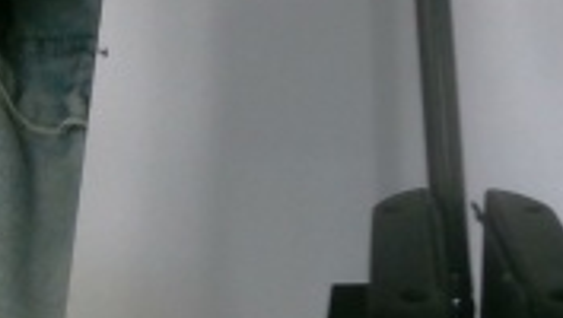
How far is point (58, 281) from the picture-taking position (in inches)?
10.01

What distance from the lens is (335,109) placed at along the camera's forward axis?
17.0 cm

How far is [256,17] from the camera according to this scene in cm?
17.9

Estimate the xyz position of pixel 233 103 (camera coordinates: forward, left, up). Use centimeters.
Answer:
(17.8, 1.1, 1.4)

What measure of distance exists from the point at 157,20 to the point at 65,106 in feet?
0.359

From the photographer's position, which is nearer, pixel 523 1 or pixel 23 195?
pixel 523 1

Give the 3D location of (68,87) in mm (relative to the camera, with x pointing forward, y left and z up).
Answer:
(286, 80, 27)

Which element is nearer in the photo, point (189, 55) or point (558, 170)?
point (558, 170)

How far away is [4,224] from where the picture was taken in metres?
0.255

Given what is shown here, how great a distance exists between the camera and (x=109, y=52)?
7.45 inches

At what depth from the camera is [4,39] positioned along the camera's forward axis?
29.1 cm

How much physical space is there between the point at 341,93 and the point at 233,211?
0.129ft

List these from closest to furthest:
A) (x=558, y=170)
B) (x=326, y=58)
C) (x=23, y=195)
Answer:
1. (x=558, y=170)
2. (x=326, y=58)
3. (x=23, y=195)

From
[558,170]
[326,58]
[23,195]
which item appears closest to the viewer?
[558,170]

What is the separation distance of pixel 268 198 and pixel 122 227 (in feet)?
0.127

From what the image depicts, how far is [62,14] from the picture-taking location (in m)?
0.294

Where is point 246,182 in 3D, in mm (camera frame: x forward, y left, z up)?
(174, 8, -6)

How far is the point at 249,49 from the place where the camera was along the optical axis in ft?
0.585

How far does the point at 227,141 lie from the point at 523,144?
0.072 meters

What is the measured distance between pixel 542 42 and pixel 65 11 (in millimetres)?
200

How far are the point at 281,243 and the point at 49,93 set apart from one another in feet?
0.511

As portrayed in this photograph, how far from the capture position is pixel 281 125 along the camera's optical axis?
0.568 ft

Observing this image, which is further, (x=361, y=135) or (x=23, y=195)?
(x=23, y=195)
